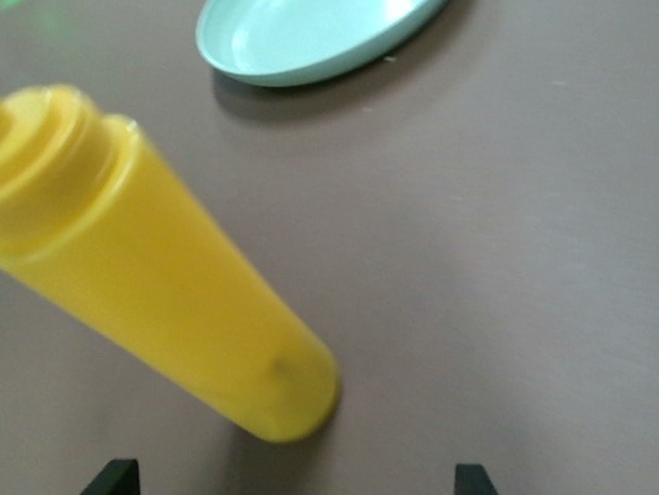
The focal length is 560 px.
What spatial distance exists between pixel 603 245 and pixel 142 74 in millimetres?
387

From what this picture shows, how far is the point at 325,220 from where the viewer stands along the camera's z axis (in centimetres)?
28.5

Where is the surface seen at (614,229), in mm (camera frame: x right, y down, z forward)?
(113, -7, 219)

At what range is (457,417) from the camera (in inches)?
7.94

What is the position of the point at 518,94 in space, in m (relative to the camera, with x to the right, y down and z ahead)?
(0.095, -0.076, 0.282)

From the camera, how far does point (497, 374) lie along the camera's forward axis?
0.672 feet

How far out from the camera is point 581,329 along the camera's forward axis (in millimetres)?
202

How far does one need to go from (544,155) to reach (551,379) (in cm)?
10.8

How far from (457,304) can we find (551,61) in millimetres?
144

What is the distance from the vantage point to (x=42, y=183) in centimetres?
12.2

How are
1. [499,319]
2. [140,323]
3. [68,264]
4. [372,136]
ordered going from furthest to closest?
1. [372,136]
2. [499,319]
3. [140,323]
4. [68,264]

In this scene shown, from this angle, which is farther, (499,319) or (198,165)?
(198,165)

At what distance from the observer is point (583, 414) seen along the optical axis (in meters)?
0.185

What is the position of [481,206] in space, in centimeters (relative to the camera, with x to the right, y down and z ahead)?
(6.9, -1.8, 25.1)

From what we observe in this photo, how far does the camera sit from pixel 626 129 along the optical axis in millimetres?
244

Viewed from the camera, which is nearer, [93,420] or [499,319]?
[499,319]

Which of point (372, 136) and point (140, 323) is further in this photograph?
point (372, 136)

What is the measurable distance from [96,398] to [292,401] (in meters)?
0.132

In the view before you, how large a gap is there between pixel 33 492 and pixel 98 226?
0.202 m

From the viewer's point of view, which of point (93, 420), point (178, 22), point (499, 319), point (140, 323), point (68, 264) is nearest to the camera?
point (68, 264)

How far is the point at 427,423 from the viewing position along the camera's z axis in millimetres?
205

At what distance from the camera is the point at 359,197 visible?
0.285m

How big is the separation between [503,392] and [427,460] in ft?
0.122
